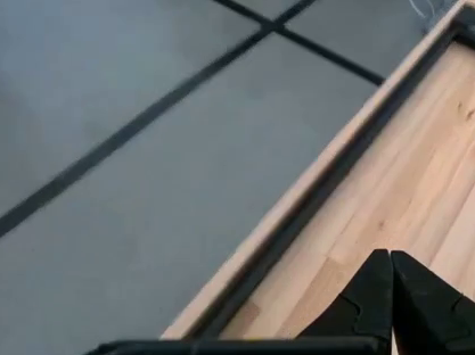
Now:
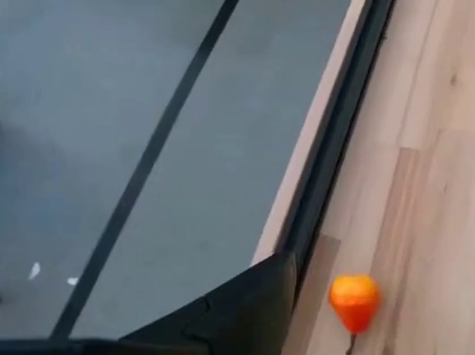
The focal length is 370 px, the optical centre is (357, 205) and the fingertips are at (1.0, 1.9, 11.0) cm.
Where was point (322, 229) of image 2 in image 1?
[251, 298]
